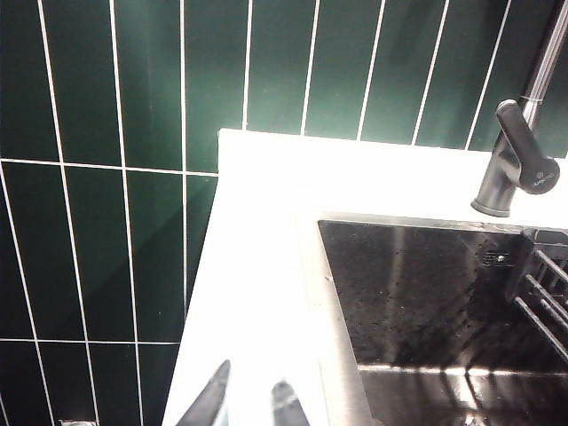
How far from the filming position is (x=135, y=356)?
67.0 centimetres

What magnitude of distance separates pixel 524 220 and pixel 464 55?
0.720 ft

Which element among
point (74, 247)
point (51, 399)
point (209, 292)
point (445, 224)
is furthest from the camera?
point (51, 399)

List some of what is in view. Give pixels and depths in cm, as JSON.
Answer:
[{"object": "faucet", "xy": [519, 160], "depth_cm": 42.3}]

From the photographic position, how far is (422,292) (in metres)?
0.482

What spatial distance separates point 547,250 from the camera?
439 mm

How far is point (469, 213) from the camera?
504mm

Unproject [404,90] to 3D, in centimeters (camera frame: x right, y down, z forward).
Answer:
(14.5, -16.0, 52.0)

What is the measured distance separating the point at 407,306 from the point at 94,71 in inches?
18.49

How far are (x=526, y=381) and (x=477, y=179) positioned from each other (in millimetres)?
277

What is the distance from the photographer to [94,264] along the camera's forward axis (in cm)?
59.2

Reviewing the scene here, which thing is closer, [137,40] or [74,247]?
[137,40]

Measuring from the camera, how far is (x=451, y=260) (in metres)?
0.465

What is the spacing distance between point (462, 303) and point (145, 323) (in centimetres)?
47.2

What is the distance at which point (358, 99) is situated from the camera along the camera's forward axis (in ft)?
1.710

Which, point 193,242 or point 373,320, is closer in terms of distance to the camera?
point 373,320

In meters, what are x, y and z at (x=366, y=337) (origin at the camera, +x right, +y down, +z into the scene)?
(0.093, 0.155, 0.506)

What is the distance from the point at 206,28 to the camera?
0.472 metres
